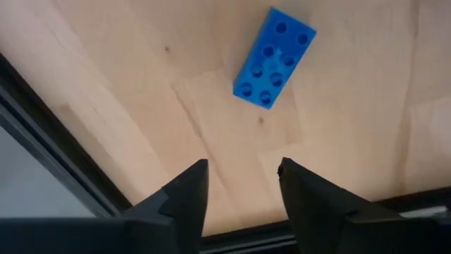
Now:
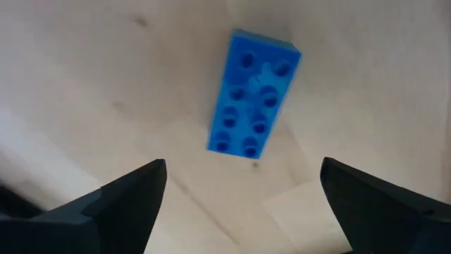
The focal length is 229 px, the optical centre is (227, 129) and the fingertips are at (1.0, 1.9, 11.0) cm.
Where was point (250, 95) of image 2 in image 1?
[277, 54]
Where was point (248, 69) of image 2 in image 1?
[279, 35]
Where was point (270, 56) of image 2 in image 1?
[295, 28]
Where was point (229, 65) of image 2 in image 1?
[264, 31]
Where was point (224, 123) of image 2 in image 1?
[252, 73]
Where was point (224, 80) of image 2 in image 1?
[257, 41]
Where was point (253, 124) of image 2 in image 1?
[273, 78]
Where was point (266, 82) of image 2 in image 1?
[288, 48]
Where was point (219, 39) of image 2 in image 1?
[258, 10]
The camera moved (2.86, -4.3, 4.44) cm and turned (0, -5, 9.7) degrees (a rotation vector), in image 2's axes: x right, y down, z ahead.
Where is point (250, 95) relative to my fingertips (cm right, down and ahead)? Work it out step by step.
In image 1: (277, 54)
Lens distortion: small
With the camera's turn undone = (277, 54) rotated by (0, 5, -9.7) degrees = (285, 43)
Shift in y = 43 - 95 = -52 px
Pixels from centre = 43 - 129 = -86 px
Depth = (focal length * move down - pixels from centre * move ahead) / shift = (229 * (-4.3) - (-86) * 4.44) / (-52) = (-984.7 - (-381.84)) / (-52) = -602.86 / (-52) = 11.6 cm
Right of the camera = (x - centre x) * depth / focal length = (250 - 227) * 11.6 / 229 = 1.2 cm
Down from the camera = (y - centre y) * depth / focal length = (95 - 129) * 11.6 / 229 = -1.7 cm
From the fingertips = (right, down, depth) - fingertips = (1.2, -1.7, 11.6) - (1.0, 1.9, 11.0) = (0.2, -3.6, 0.6) cm
If I closed now, would that point be between the fingertips? no
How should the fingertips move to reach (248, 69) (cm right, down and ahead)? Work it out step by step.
In image 1: (279, 35)
Lens distortion: small
With the camera's turn undone = (279, 35) rotated by (0, 5, -9.7) degrees = (283, 24)
Shift in y = 24 - 69 = -45 px
Pixels from centre = 24 - 129 = -105 px
Depth = (focal length * move down - pixels from centre * move ahead) / shift = (229 * (-4.3) - (-105) * 4.44) / (-45) = (-984.7 - (-466.2)) / (-45) = -518.5 / (-45) = 11.5 cm
Right of the camera = (x - centre x) * depth / focal length = (248 - 227) * 11.5 / 229 = 1.1 cm
Down from the camera = (y - centre y) * depth / focal length = (69 - 129) * 11.5 / 229 = -3.0 cm
From the fingertips = (right, down, depth) - fingertips = (1.1, -3.0, 11.5) - (1.0, 1.9, 11.0) = (0.1, -4.9, 0.5) cm
If I closed now, would that point be between the fingertips? no
